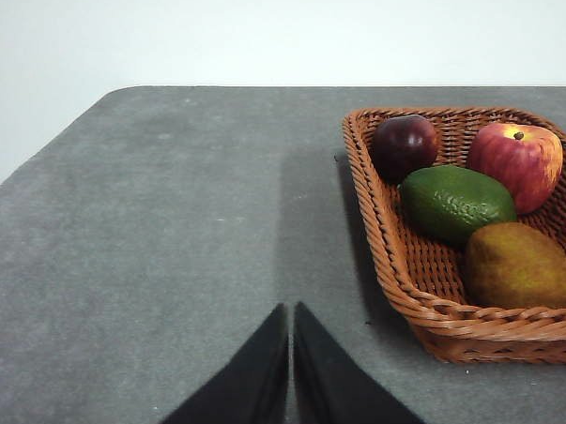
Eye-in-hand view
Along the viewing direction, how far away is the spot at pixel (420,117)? Around 387 millimetres.
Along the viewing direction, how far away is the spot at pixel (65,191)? Around 415 millimetres.
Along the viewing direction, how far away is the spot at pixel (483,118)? Around 426 millimetres.
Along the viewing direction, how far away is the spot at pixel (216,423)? Around 69 millimetres.
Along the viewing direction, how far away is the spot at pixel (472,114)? Around 426 millimetres.
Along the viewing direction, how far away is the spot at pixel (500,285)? Around 237 millimetres.
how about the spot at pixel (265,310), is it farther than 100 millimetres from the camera Yes.
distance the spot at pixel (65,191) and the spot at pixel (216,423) Around 402 millimetres.
